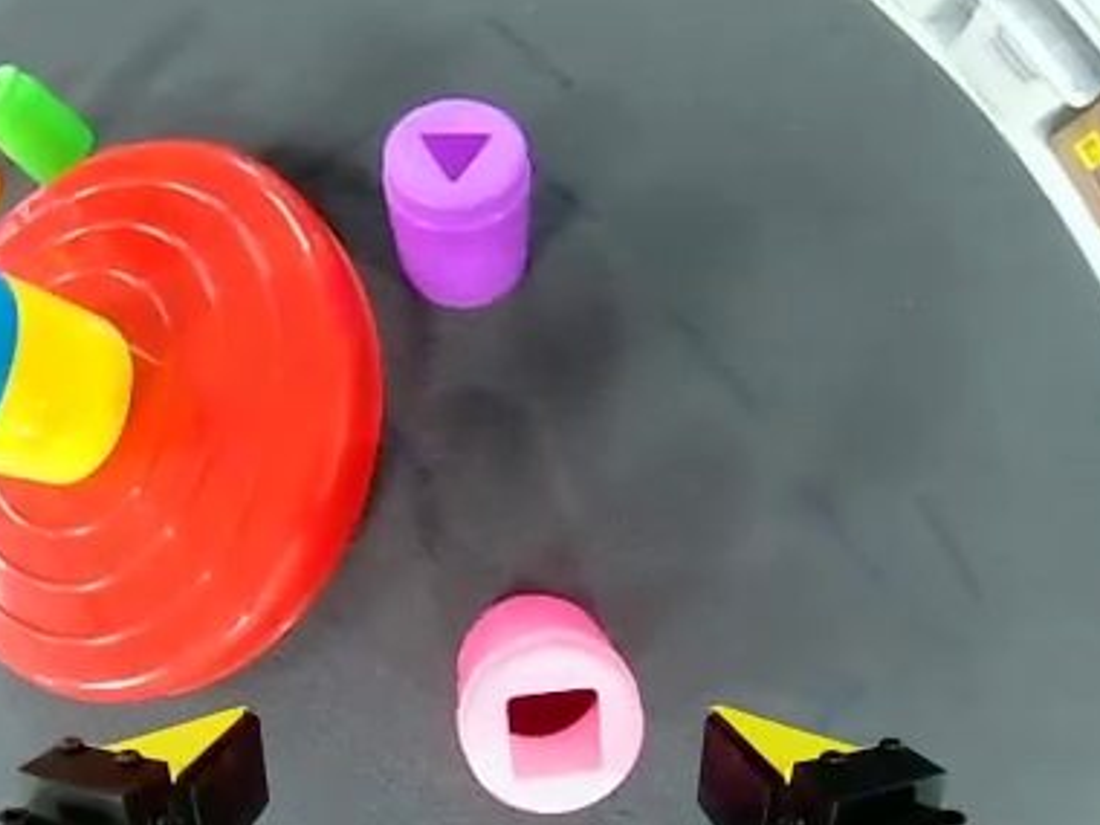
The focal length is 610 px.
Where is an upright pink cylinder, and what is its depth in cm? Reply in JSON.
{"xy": [545, 701], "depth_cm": 11.0}
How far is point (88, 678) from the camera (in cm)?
13.4
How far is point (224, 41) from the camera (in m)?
0.17
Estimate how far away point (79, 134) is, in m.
0.15
